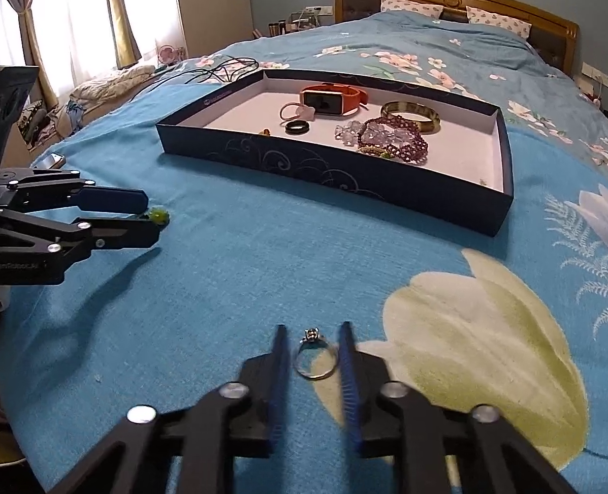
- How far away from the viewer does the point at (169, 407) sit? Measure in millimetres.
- 108 mm
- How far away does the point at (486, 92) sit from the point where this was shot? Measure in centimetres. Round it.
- 64 cm
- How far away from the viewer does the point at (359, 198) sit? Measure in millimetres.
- 193 mm
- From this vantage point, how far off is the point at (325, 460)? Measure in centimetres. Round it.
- 9 cm
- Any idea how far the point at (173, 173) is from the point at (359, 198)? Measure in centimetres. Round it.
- 16 cm
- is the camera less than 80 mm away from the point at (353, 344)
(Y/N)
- N
